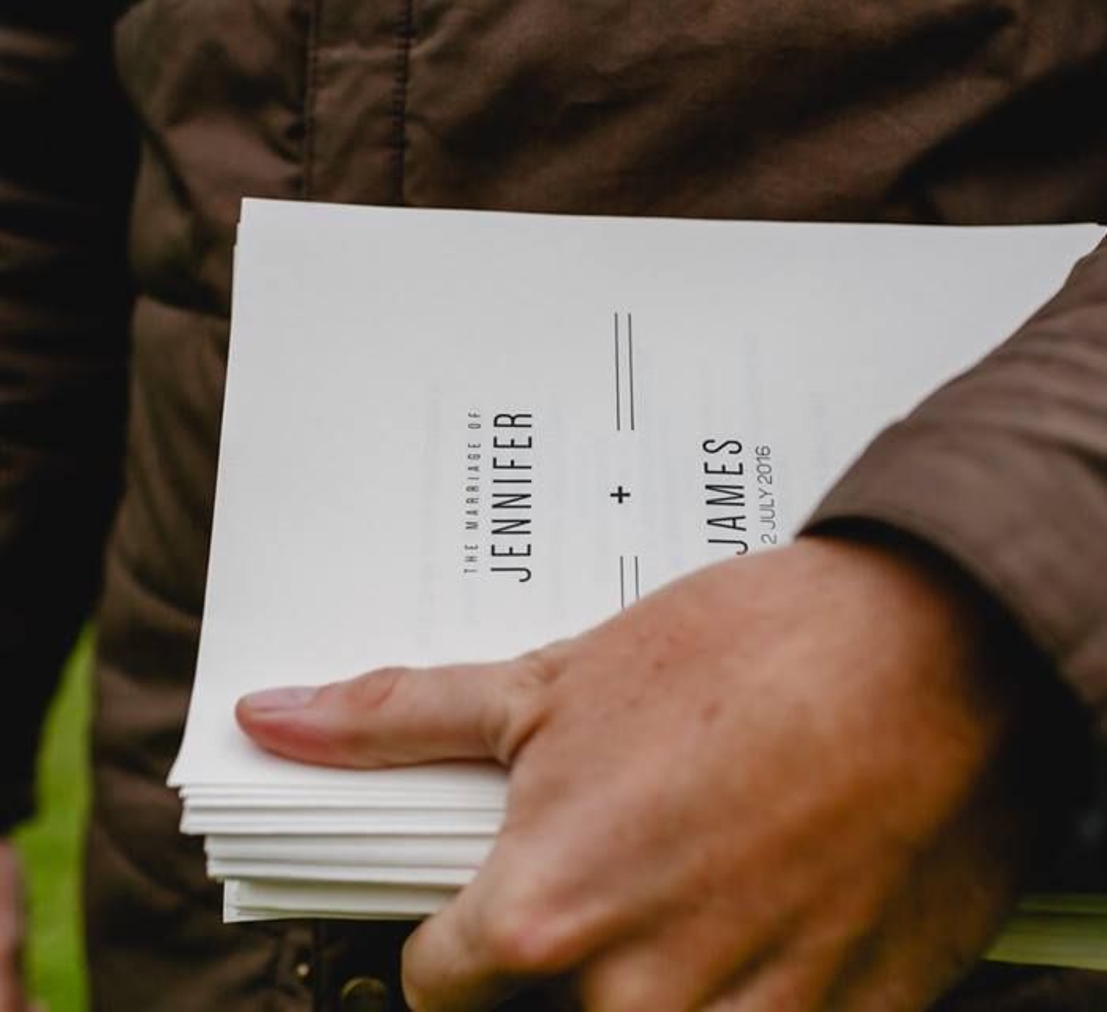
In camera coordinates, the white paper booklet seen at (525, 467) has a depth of 16.9 inches.
